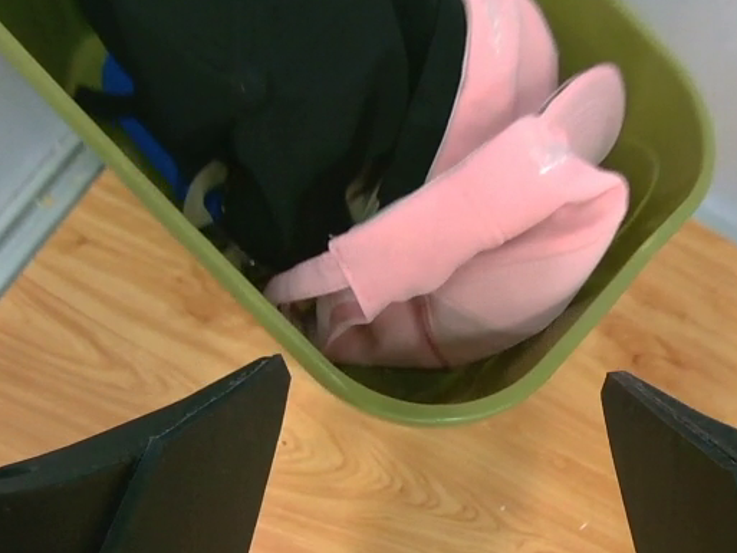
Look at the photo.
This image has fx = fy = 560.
Operator: do i go right to grab the pink hat located at (387, 287)?
Robot: no
Operator: Find the depth of the pink hat located at (387, 287). Tell me briefly.
Robot: Around 0.220m.
Operator: Relative to the TCP, is the olive-green bin located at (664, 152) off to the right?
Robot: yes
